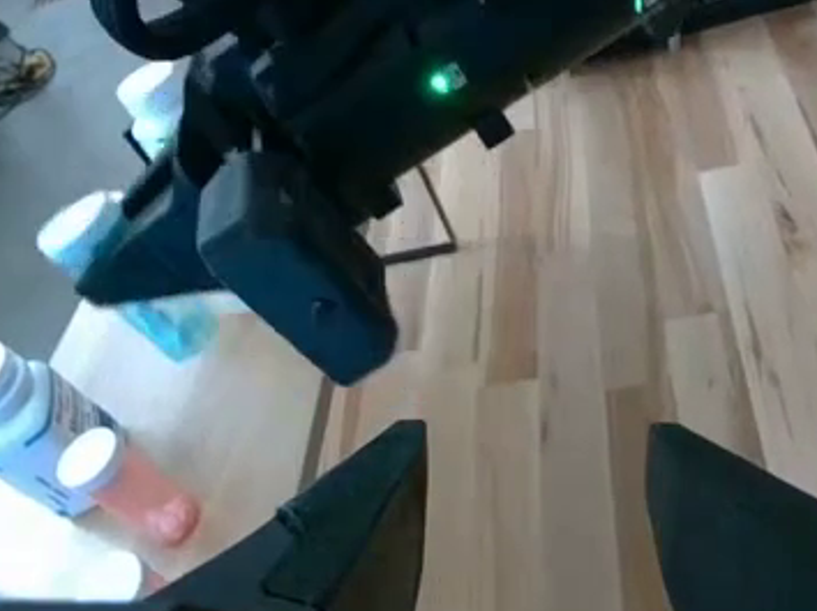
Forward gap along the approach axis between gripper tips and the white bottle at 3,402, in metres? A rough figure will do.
0.19

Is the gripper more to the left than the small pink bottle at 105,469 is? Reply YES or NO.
NO

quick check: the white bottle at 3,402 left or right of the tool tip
left

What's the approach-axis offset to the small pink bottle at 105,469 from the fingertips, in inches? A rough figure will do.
6

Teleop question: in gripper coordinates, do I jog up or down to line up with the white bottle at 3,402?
down

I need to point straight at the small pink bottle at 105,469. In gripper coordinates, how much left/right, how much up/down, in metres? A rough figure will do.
0.16 to the left and 0.10 down

